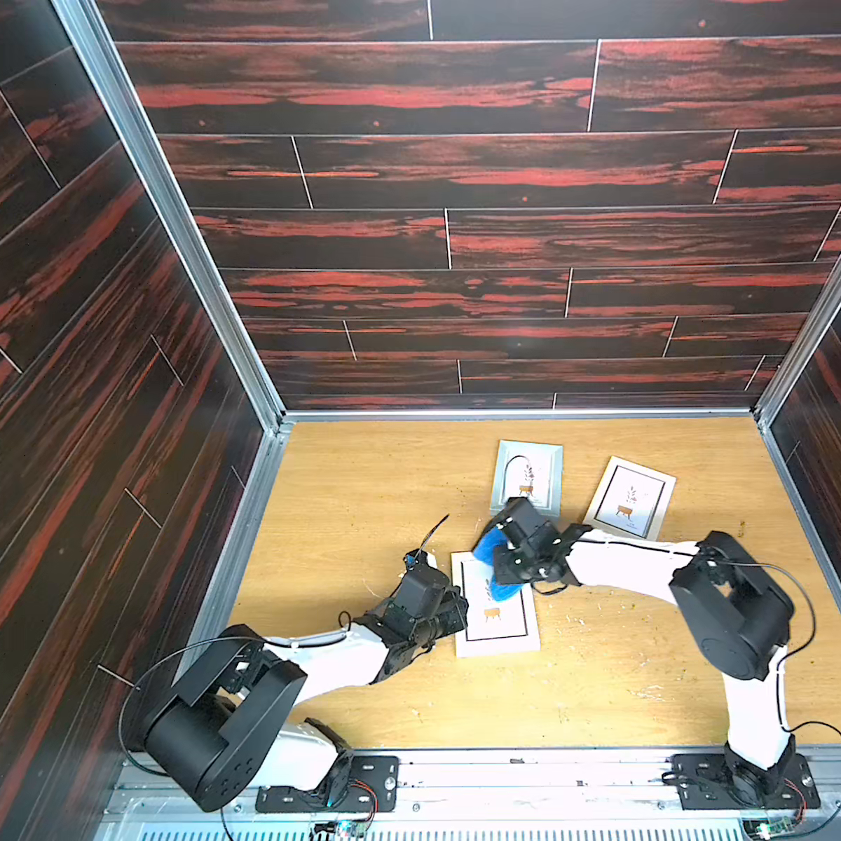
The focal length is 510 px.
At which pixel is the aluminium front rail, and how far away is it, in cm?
(472, 794), 75.1 cm
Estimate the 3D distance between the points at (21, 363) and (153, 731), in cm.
46.5
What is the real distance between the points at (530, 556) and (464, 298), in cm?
52.4
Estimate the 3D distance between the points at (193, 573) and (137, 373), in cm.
37.5
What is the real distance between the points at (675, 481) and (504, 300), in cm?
51.8
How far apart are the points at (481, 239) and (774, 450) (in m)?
0.842
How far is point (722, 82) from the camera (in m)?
0.733
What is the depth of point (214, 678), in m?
0.456
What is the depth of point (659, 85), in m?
0.734
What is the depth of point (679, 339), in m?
1.096
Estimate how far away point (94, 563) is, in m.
0.713
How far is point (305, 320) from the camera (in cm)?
105.5
